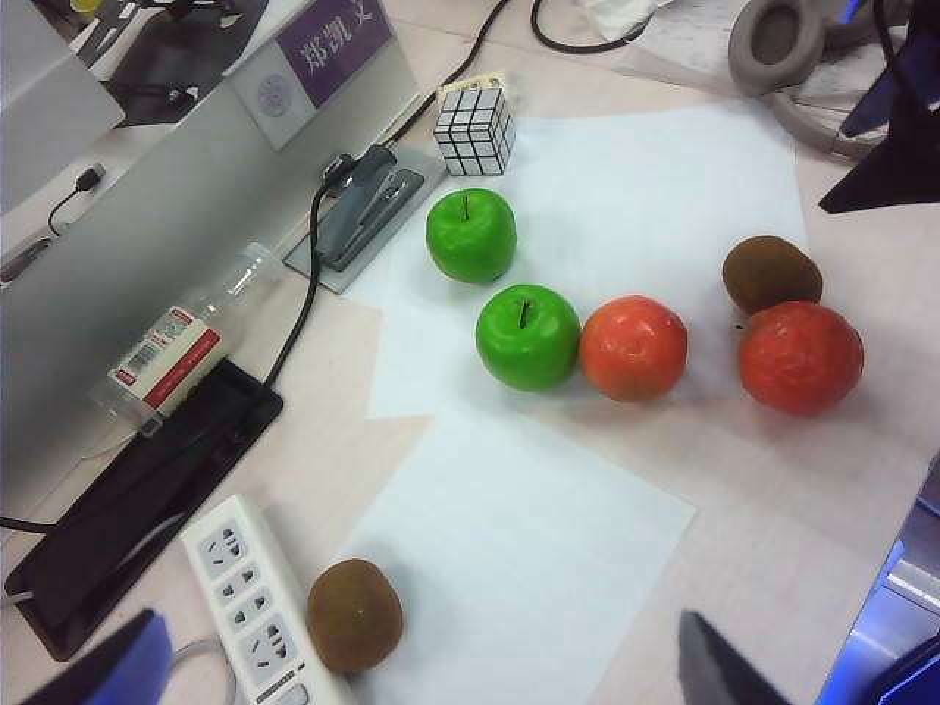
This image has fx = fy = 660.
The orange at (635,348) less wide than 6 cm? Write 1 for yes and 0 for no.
0
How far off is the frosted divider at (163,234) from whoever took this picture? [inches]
23.6 in
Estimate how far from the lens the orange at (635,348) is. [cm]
45.1 cm
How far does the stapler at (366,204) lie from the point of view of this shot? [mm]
654 mm
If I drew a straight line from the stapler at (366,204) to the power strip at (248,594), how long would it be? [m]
0.367 m
